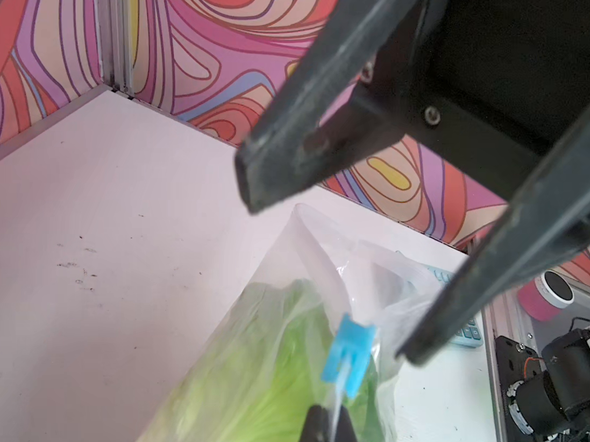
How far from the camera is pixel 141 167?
55.3 centimetres

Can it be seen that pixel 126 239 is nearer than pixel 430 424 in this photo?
No

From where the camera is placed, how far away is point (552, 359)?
0.388 m

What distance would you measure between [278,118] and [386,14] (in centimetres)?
3.2

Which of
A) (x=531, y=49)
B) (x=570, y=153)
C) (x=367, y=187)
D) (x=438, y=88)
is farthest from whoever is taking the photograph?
(x=367, y=187)

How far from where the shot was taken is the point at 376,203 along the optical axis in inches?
27.64

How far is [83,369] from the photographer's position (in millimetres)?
364

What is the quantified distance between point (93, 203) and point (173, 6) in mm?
323

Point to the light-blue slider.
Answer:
[347,353]

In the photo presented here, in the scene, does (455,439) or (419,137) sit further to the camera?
(455,439)

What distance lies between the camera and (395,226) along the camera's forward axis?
62.7cm

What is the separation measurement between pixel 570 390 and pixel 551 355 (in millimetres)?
40

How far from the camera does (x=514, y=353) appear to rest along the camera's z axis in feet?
1.664

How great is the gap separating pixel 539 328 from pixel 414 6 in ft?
2.118

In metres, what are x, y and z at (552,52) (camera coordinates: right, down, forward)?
(0.067, -0.040, 0.087)

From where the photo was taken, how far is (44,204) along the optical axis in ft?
1.539

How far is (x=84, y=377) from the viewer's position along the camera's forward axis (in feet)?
1.185

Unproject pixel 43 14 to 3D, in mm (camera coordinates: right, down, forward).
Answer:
(-335, -261, 521)
